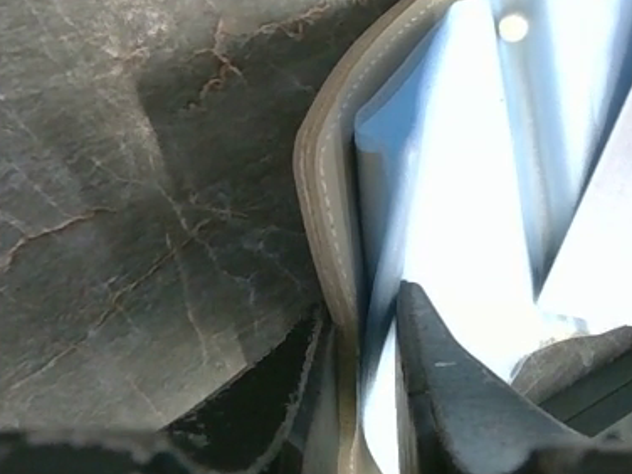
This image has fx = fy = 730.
Looking through the camera, the surface at (237, 365) is about 149 millimetres away.
Depth-wise, of the surface at (316, 64) and the surface at (303, 340), the nearer is the surface at (303, 340).
distance from the surface at (508, 61) to the surface at (118, 150) is roughly 84 millimetres
In terms of distance to the camera, between the surface at (184, 2) and the surface at (508, 61) the larger belongs to the surface at (508, 61).
The surface at (118, 150) appears at a camera distance of 122 millimetres.
The surface at (214, 136) is at a depth of 130 millimetres.
A straight line from the surface at (214, 136) to the surface at (184, 2) would be 23 millimetres long.
